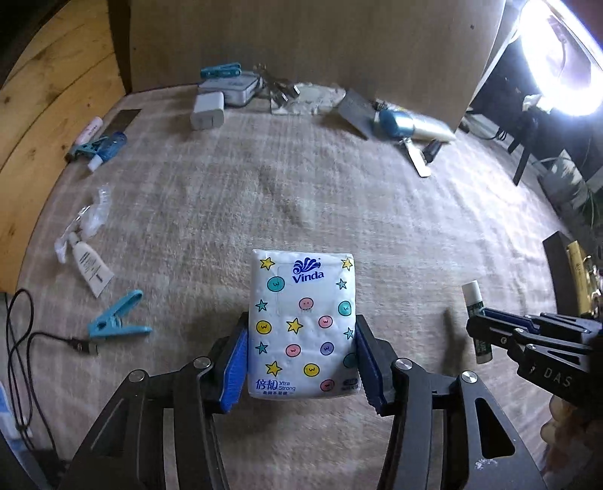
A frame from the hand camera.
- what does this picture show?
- a black gripper is holding a small patterned pack over a cloth-covered surface with assorted small items around the edges.
- Depth estimate for the object at 301,181, please.
- About 19.1 centimetres.
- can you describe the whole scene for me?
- a cloth-covered surface is scattered with small things like a blue clip, a white tube, a white charger-like block and a black cable. in the foreground, black gripper jaws hold a white pack with colorful stars and smiley faces, and another black gripper on the right is by a small tube with a white cap. a bright ring-shaped light shines from the top right, and a brown board stands along the back.
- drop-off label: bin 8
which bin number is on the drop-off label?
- the label says bin 8.
